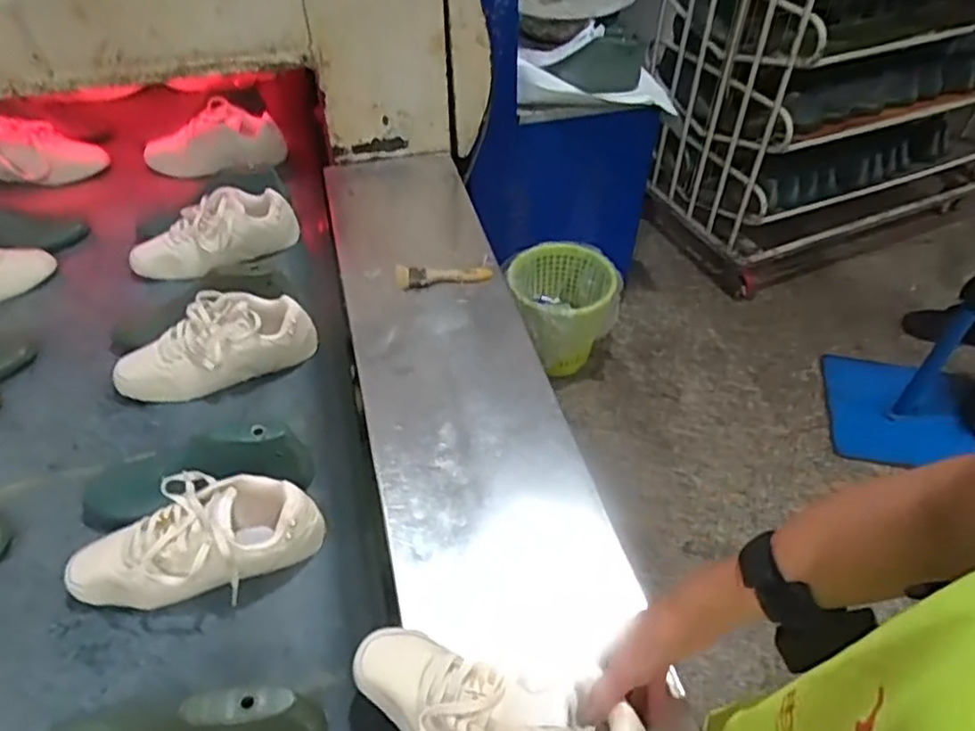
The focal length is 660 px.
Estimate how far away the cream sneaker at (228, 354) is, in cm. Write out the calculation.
Opposite edges: (112, 381), (309, 315)
Real size parallel to the image plane ≈ 27.8 cm
Size in the image = √((309 - 112)² + (381 - 315)²) = 208 px
Depth = focal length × real size / size in the image = 660 × 27.8 / 208 = 88.2 cm
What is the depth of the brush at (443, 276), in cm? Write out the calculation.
Opposite edges: (395, 275), (492, 275)
Real size parallel to the image plane ≈ 14.4 cm
Size in the image = 492 - 395 = 97 px
Depth = focal length × real size / size in the image = 660 × 14.4 / 97 = 98.0 cm
